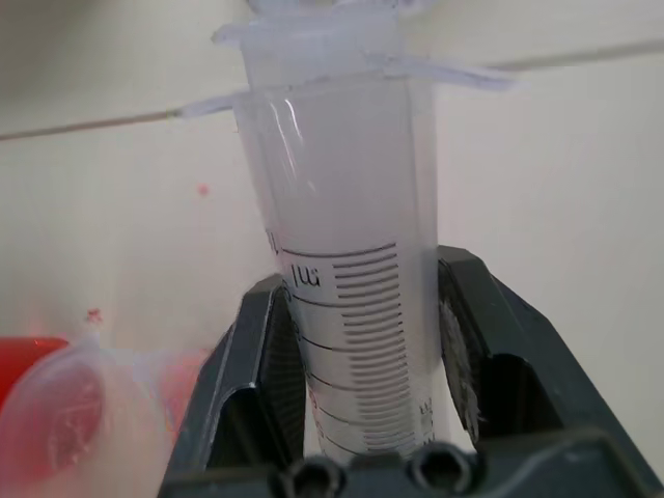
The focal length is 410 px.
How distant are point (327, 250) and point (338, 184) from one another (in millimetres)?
12

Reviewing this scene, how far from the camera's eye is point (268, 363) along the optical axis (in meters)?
0.064

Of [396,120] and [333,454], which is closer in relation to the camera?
[396,120]

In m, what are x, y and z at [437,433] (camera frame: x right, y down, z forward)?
(0.028, 0.047, 0.103)

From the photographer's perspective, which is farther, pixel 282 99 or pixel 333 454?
pixel 333 454

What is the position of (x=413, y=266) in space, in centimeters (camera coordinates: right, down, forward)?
(1.6, 0.3, 7.4)

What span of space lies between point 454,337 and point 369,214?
0.026 meters

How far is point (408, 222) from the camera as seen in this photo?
70 millimetres

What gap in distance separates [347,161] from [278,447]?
0.046 metres

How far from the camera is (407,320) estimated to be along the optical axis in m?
0.076

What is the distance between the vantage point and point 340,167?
0.216 feet

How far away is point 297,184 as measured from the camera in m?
0.068

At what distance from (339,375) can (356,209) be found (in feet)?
0.112

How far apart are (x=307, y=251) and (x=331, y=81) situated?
28 millimetres

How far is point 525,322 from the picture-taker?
0.063 metres

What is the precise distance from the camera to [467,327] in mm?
64

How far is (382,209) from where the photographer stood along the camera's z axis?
68 millimetres

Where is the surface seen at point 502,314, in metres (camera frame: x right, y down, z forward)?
(0.027, 0.010, 0.063)

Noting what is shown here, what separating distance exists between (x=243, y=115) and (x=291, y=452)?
5.6 cm

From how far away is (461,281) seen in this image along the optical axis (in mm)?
70
